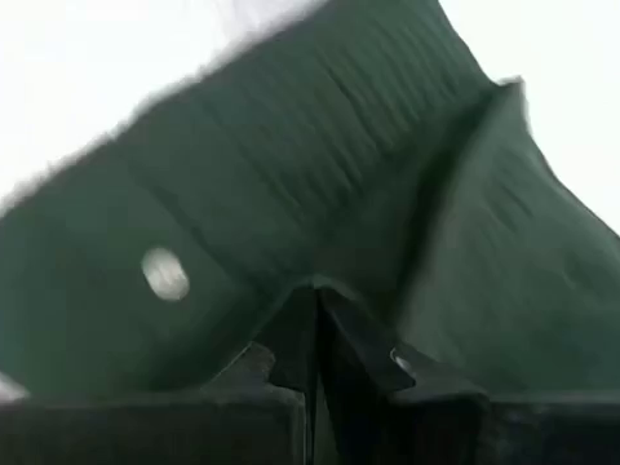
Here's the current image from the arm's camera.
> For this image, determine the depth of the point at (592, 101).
Its depth is about 204 mm.
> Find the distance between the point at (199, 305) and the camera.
Depth: 148 mm.
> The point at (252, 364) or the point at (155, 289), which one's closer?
The point at (252, 364) is the nearer one.
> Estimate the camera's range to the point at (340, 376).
That's 81 mm.
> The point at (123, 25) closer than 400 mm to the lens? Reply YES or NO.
YES
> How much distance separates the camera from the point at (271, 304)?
Somewhere near 153 mm.
